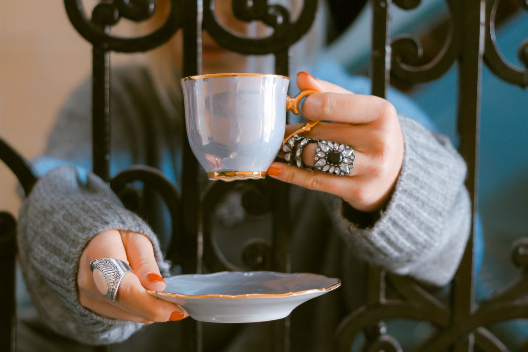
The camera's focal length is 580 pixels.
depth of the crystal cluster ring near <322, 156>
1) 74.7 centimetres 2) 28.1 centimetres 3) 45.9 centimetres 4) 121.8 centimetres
3
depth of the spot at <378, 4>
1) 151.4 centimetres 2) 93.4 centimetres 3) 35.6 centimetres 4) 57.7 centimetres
4
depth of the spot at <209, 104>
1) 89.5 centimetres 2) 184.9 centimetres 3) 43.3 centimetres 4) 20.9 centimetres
3
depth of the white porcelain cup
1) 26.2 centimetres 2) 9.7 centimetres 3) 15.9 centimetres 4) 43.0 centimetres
4
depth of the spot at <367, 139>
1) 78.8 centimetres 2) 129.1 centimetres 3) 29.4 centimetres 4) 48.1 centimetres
4
